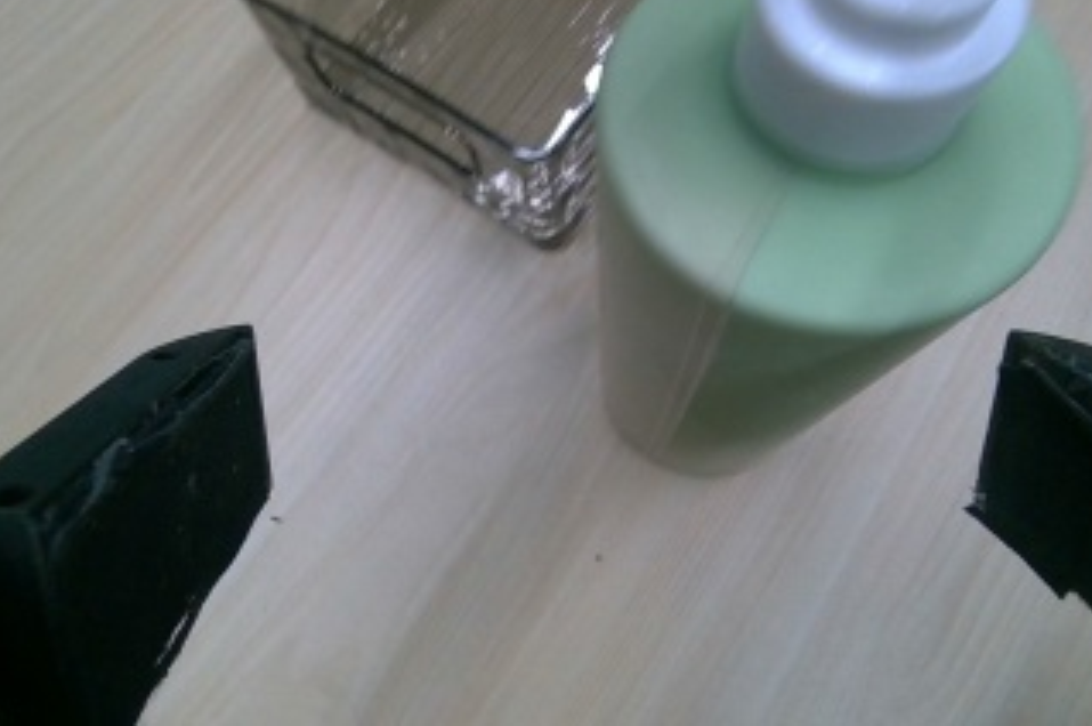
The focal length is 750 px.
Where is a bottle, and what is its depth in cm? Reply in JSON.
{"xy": [840, 135], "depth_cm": 10.6}
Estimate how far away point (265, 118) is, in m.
0.349
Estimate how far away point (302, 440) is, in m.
0.297
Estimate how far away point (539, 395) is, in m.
0.296
